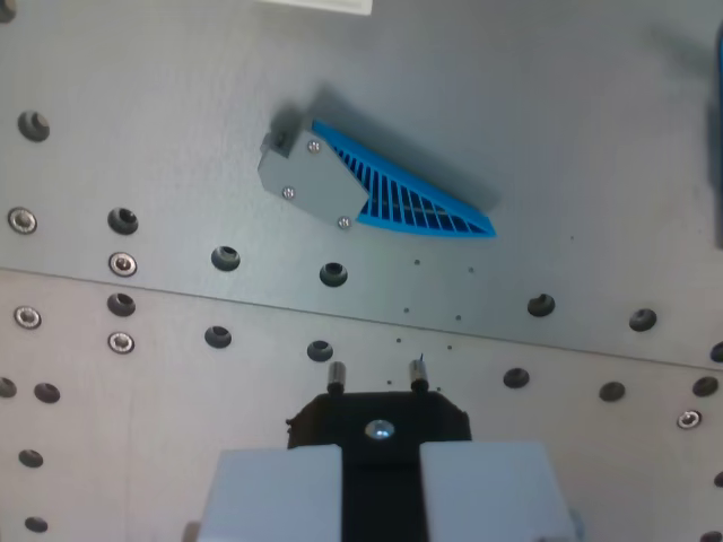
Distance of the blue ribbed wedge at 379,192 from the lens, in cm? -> approx. 38.5cm
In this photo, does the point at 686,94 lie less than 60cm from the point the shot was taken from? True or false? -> true
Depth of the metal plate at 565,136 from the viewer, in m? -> approx. 0.402m
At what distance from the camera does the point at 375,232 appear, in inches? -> approx. 16.9in
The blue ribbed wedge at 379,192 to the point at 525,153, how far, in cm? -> approx. 9.3cm
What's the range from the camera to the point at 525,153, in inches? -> approx. 16.0in
